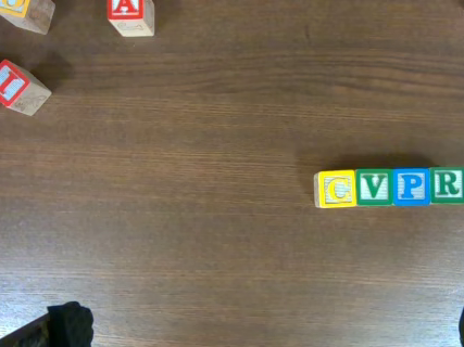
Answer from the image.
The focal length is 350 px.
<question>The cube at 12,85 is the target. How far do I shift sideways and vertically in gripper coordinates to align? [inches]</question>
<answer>The sideways and vertical offset from the gripper's axis to the cube at 12,85 is 8.3 in to the left and 1.1 in up.</answer>
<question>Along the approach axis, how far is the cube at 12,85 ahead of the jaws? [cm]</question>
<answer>The fingertips would draw even with the cube at 12,85 after a forward move of 22.9 cm.</answer>
